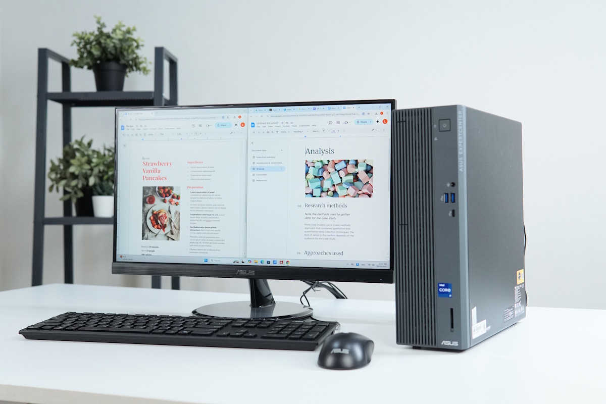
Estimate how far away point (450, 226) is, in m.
1.038
